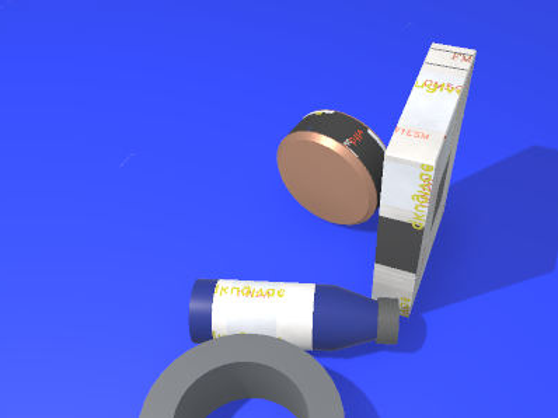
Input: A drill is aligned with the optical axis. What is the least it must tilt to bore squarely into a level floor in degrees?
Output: 42
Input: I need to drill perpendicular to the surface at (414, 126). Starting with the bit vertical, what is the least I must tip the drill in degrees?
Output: 0
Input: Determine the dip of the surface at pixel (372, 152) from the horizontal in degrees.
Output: 44
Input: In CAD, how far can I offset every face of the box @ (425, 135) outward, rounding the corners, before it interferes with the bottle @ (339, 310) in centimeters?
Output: 0.4
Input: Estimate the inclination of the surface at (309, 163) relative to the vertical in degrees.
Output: 0
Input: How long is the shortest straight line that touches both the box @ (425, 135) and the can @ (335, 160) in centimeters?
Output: 1.0
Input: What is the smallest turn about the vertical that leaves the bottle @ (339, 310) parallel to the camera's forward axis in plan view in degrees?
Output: 80
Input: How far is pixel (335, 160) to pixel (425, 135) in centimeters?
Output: 10.6
